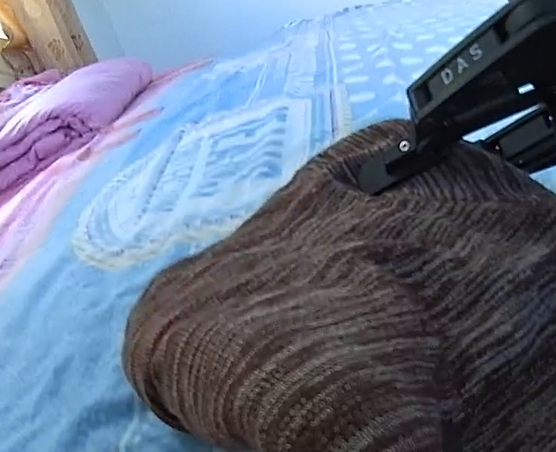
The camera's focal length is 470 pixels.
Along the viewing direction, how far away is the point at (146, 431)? 7.9 inches
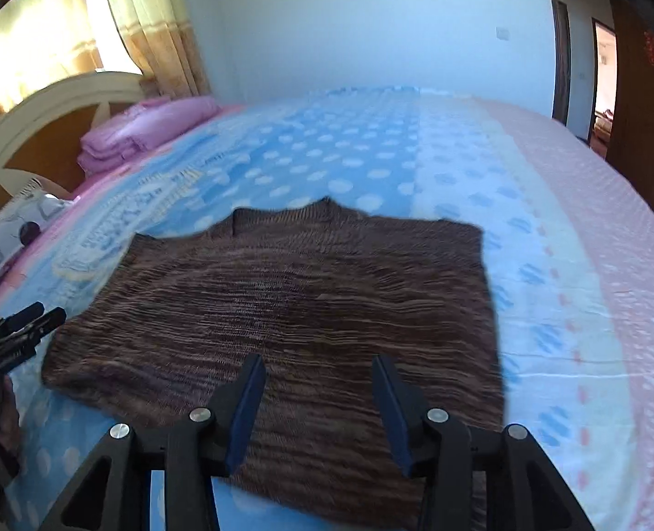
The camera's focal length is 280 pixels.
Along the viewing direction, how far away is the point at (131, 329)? 8.3 inches
